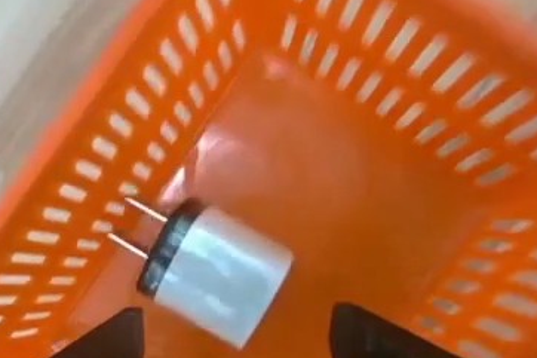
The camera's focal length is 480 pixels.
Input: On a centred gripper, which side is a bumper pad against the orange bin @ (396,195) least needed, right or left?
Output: left
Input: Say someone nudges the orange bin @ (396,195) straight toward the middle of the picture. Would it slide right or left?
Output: left
